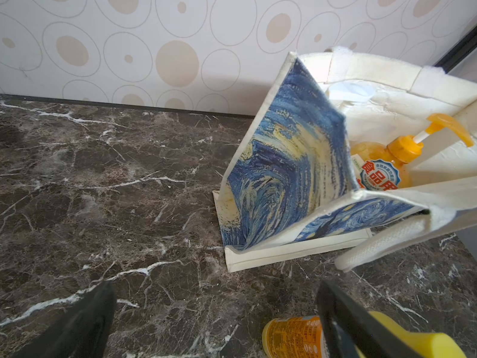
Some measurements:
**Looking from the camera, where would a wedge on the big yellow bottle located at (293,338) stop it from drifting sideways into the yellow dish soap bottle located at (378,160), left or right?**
Right.

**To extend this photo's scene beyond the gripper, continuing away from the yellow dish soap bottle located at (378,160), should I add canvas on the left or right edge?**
Left.

